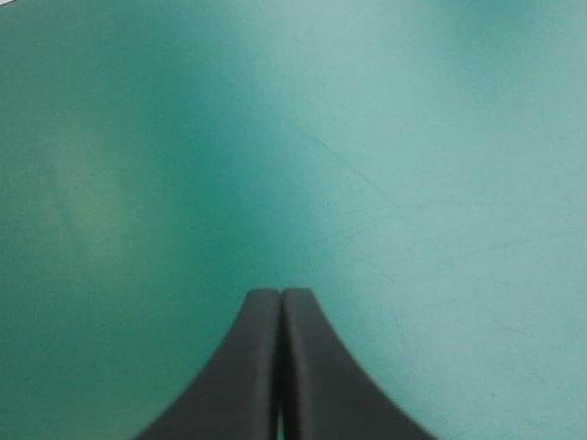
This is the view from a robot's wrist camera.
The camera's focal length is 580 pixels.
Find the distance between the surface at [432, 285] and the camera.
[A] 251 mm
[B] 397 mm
B
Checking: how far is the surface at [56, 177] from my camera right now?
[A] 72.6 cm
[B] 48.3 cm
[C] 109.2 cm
B
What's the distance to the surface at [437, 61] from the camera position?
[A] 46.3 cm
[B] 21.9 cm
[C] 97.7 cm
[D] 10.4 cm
A
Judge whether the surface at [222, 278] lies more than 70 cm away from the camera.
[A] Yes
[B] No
B
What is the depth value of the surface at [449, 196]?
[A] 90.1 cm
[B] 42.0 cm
B
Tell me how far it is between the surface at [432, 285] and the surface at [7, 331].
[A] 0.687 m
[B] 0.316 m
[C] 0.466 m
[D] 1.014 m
B
